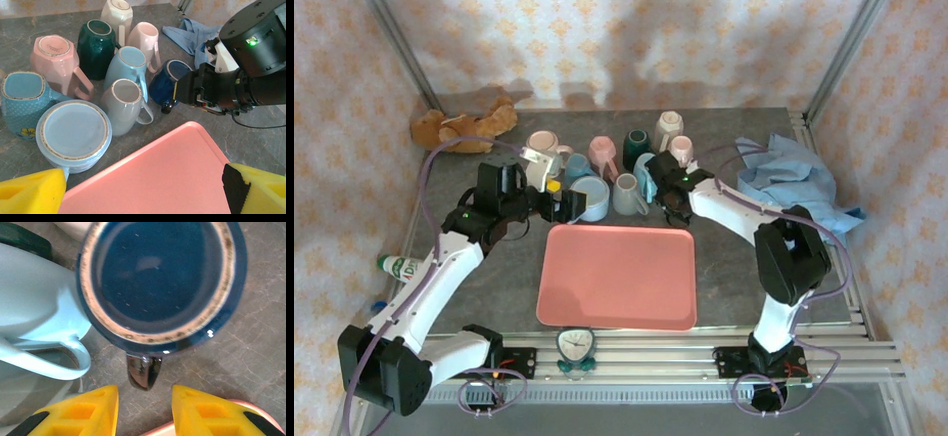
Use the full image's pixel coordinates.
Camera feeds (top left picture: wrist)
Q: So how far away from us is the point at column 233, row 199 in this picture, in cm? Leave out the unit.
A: 8.3
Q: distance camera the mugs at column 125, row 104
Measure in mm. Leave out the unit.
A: 277
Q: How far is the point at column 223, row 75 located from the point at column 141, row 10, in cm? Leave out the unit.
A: 50.8
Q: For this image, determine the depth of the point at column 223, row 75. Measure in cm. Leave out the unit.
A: 26.2
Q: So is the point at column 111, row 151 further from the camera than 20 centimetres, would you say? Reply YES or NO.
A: YES.
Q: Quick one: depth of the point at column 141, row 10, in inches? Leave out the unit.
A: 25.3
